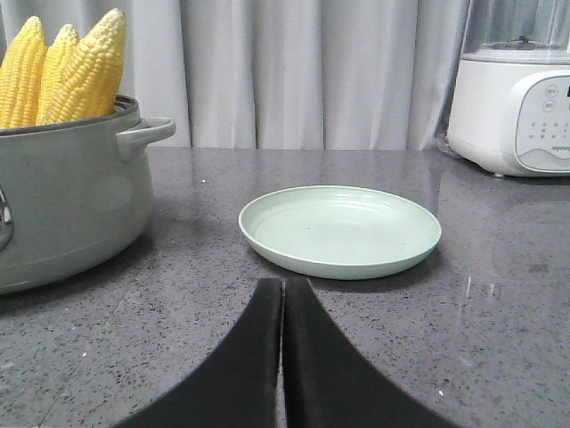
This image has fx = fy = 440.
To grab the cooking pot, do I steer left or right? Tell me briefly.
Going by the photo, left.
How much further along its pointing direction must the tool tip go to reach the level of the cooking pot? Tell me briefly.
22.2cm from the fingertips.
